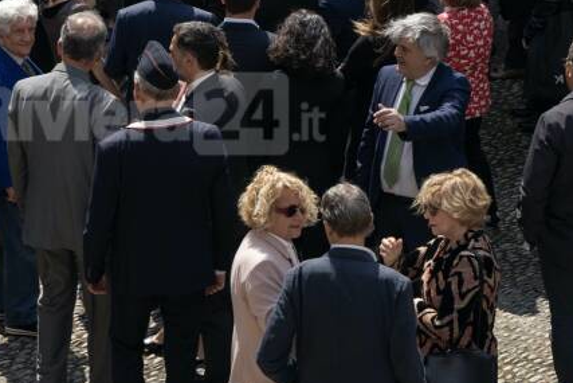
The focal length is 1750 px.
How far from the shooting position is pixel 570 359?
7.50 meters

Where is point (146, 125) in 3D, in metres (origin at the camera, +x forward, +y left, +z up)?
(6.74, 0.54, 0.25)

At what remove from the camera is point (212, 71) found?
24.1 feet

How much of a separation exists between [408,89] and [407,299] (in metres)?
1.93

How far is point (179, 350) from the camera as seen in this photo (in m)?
7.01

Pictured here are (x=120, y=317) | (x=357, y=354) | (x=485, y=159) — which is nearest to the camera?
(x=357, y=354)

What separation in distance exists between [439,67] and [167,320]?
64.9 inches

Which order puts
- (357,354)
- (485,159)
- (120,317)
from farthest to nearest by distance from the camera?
(485,159) → (120,317) → (357,354)

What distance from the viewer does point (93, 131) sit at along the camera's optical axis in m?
7.25

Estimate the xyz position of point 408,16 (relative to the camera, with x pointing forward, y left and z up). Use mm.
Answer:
(7680, -533, 762)

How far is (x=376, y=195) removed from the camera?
305 inches

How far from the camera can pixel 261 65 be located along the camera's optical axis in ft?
25.8

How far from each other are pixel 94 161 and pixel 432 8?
4553 mm

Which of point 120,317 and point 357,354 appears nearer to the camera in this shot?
point 357,354

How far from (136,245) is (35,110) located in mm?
828

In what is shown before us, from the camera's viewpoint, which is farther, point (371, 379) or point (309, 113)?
point (309, 113)

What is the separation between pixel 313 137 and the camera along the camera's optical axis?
7769 millimetres

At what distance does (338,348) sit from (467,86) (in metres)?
2.14

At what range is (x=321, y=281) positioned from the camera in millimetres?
5853

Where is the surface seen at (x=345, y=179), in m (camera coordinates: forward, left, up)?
(8.75, -0.29, 0.06)

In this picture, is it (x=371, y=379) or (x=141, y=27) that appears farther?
(x=141, y=27)

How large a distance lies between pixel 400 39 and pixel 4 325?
2.37 meters

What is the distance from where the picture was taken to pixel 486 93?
29.1 ft
